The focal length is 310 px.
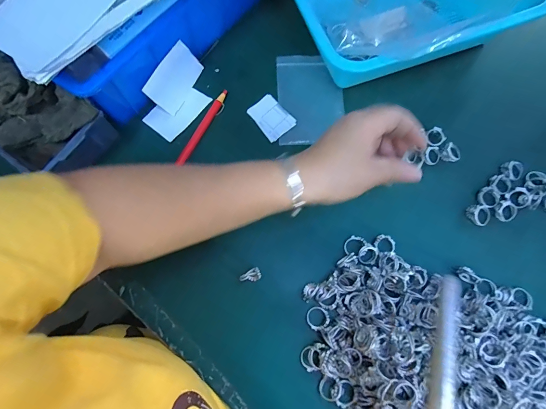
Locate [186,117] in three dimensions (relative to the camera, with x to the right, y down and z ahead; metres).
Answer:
(-0.105, -0.105, 0.379)

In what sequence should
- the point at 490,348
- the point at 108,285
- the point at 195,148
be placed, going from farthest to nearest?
the point at 195,148, the point at 108,285, the point at 490,348

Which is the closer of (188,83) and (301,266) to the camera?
(301,266)

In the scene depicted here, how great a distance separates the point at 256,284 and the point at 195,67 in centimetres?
27.0

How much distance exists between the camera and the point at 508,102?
0.39m

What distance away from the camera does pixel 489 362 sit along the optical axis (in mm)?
275

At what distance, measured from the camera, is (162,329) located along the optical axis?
0.32m

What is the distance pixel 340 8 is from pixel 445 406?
1.408 ft

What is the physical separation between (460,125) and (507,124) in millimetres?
56

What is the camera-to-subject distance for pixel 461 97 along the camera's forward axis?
1.288 ft

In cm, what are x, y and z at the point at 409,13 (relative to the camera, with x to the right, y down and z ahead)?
(17.9, -24.9, 41.0)

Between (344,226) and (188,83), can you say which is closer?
(344,226)

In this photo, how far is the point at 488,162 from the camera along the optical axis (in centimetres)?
36.2

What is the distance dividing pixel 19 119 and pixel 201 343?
29.3 centimetres

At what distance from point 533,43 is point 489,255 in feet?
0.96

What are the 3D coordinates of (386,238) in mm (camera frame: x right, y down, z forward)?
(120, 36, 332)

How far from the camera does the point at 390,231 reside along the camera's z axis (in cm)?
34.0

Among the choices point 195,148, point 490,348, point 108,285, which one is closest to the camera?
point 490,348

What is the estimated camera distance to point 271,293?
325mm

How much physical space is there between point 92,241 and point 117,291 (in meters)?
0.13

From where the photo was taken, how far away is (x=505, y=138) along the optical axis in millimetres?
373

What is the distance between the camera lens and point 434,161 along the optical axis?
1.185 feet

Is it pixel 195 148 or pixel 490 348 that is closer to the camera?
pixel 490 348
